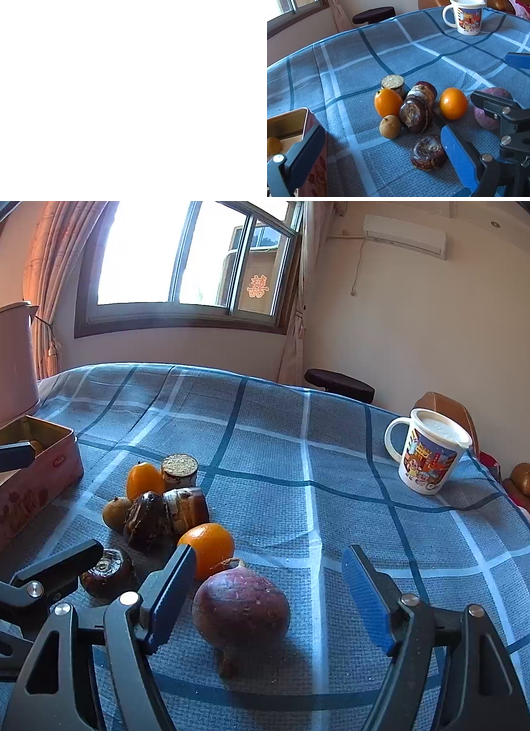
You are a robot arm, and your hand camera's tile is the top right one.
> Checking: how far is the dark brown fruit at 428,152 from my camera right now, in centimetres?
12.3
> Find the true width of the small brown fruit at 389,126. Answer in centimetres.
2.5
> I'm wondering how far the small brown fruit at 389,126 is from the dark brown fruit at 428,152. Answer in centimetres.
5.4
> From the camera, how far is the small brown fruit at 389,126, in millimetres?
162
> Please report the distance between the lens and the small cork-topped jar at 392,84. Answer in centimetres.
20.9
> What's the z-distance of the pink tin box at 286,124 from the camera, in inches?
7.3
